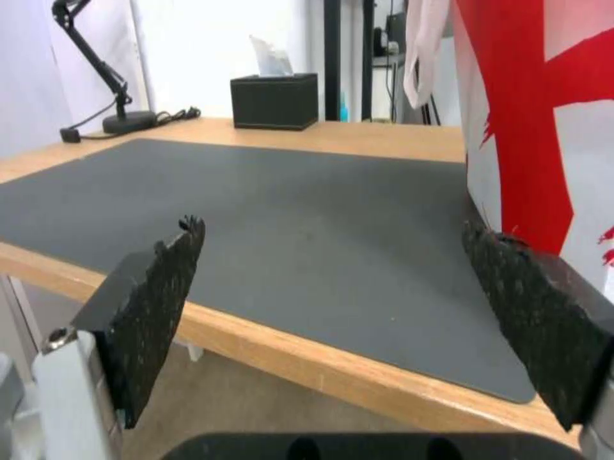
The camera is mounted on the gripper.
As far as I can tell, the surface at [322, 367] is 24 centimeters from the camera.
Measured from the camera, the surface at [245, 236] is 39 centimeters away.
The surface at [351, 74] sits 151 centimeters from the camera.
The surface at [221, 271] sits deeper in the scene than the surface at [510, 285], by 24 centimeters.
The camera sees the surface at [236, 52] at a depth of 92 centimeters.
The distance from the surface at [236, 52] to the surface at [351, 74] is 75 centimeters.
